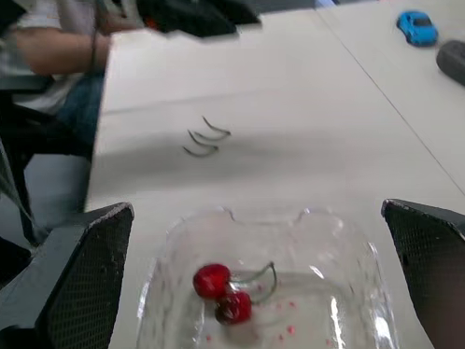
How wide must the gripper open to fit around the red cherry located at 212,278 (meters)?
About 0.028 m, judging by the image.
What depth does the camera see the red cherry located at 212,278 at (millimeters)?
The camera is 299 mm from the red cherry located at 212,278.
